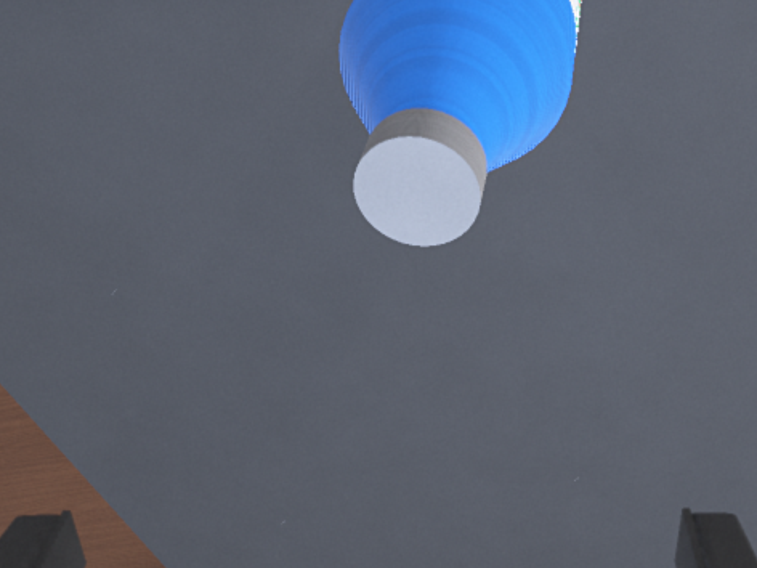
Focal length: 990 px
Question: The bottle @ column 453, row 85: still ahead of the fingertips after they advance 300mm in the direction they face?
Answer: no

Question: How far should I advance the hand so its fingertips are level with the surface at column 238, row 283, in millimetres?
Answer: 360mm

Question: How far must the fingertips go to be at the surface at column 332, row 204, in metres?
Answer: 0.365m

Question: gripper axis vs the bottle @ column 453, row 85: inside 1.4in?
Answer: yes

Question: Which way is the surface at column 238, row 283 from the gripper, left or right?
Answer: left

